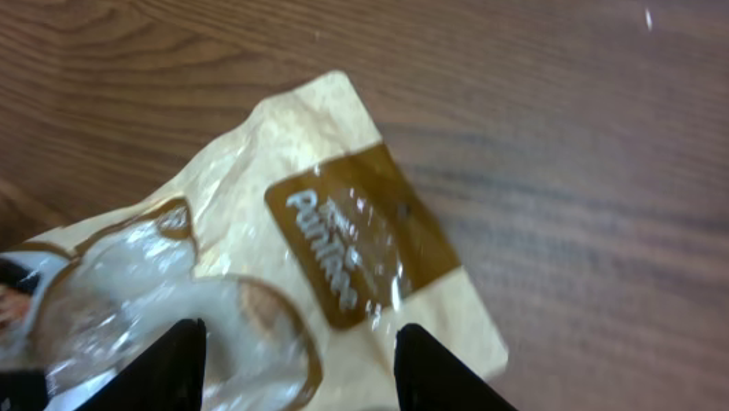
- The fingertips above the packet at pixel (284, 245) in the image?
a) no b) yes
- a
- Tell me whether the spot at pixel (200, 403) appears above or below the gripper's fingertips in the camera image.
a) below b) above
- a
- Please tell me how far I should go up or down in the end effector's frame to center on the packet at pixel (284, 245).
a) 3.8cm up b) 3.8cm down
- b
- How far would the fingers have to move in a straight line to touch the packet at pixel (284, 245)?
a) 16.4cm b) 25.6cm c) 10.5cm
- c
